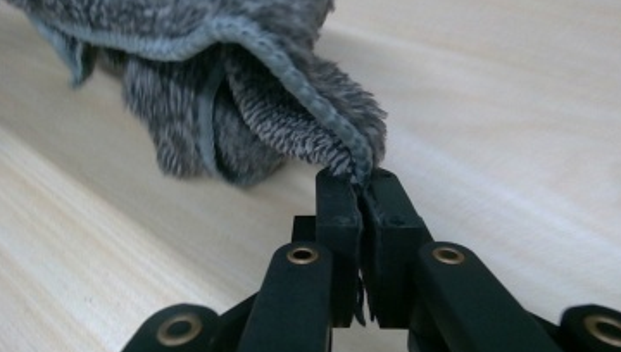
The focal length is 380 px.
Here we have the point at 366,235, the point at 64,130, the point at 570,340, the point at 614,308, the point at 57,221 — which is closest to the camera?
the point at 570,340

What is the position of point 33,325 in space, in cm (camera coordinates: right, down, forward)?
(-10.8, 5.8, 14.8)

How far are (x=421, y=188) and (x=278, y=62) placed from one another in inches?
3.29

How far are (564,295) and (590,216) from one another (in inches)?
1.23

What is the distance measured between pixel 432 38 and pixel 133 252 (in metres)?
0.169

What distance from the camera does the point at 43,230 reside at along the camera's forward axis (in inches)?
6.71

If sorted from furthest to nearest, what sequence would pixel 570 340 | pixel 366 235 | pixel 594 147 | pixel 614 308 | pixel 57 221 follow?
pixel 57 221
pixel 594 147
pixel 614 308
pixel 366 235
pixel 570 340

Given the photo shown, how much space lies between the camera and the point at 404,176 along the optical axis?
15.0cm

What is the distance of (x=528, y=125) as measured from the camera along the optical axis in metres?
0.151

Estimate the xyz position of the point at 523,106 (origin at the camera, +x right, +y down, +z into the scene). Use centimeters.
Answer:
(9.0, -3.0, 15.6)

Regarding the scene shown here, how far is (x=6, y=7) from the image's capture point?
277 mm

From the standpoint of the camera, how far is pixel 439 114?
161mm

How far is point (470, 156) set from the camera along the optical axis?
149 millimetres

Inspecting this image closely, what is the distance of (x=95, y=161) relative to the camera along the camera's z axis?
0.607 feet

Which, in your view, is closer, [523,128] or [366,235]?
[366,235]

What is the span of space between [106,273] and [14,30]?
21.3 centimetres

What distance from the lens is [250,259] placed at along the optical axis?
5.70 inches

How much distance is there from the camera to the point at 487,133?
0.152m

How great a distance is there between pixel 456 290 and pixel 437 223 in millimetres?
81

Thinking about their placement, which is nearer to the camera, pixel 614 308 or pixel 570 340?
pixel 570 340

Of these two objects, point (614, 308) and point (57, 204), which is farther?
point (57, 204)

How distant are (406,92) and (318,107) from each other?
0.296 feet

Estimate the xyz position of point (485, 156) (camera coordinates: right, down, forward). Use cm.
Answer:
(7.0, -0.8, 14.8)
